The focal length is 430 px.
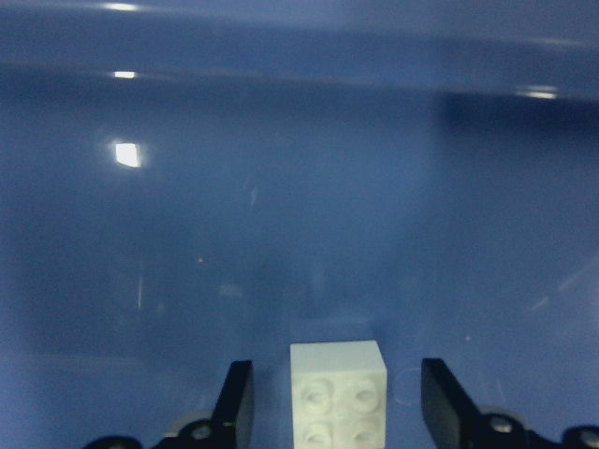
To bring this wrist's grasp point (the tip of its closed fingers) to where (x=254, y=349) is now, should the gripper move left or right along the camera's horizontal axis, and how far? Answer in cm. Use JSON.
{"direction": "left", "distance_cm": 3.0}

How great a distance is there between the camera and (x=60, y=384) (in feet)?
0.517

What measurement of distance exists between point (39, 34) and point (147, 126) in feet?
0.126

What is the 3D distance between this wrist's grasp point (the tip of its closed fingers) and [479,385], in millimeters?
55

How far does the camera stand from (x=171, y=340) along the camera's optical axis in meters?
0.154

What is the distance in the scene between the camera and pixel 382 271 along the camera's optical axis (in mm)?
150

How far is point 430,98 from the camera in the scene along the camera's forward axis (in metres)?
0.134

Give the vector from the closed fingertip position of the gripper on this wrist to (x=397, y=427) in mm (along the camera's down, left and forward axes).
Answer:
(21, -25, 8)

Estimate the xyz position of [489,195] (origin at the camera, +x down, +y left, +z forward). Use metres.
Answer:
(-0.010, -0.062, 0.144)

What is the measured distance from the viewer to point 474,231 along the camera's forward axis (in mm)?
147

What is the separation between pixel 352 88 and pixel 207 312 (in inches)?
3.52

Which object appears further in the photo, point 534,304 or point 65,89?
point 534,304

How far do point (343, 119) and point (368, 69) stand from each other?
1.6 cm

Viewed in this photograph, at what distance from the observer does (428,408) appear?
0.473ft

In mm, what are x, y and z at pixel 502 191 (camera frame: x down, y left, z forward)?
(-12, -66, 144)

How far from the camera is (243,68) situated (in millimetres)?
130

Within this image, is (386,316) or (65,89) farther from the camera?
(386,316)

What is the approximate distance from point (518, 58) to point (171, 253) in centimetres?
12.6

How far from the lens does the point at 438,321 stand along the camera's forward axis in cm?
15.6

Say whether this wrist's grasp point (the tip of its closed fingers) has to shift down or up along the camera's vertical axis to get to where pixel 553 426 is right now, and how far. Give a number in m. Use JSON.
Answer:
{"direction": "down", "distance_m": 0.022}

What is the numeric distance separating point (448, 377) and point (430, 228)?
0.048 metres

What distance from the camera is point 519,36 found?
0.130 meters

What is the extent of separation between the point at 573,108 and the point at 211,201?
119mm

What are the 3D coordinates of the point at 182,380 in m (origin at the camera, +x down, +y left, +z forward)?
(0.056, 0.044, 0.159)
